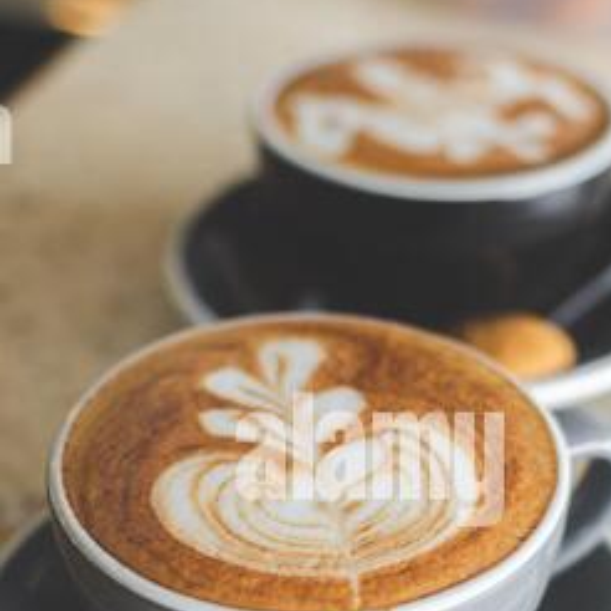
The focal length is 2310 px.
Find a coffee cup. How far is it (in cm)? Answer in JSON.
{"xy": [286, 582], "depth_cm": 47.3}
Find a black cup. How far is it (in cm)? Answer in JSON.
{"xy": [440, 202], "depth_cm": 63.0}
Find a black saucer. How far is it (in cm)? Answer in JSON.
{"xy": [406, 281], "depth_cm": 64.9}
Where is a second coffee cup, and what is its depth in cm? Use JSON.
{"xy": [440, 150], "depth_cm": 65.9}
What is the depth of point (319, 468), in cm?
50.3
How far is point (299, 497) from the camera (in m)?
0.49
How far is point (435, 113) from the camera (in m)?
0.68
